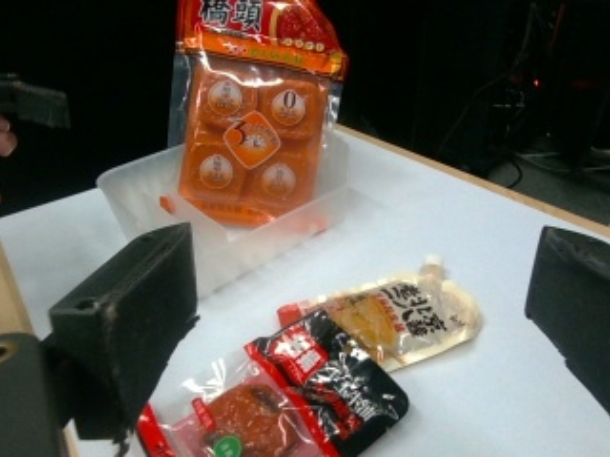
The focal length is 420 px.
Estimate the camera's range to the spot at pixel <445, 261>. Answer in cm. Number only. 41.4
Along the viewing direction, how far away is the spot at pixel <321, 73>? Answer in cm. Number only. 45.5
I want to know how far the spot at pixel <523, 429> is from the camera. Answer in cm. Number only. 27.0
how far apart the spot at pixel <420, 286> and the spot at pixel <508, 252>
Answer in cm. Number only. 11.8
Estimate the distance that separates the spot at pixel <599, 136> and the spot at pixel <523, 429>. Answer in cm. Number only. 196.2
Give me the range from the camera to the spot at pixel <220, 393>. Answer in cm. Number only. 30.5
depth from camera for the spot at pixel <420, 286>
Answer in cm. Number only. 37.2
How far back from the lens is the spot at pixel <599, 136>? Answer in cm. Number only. 176.5
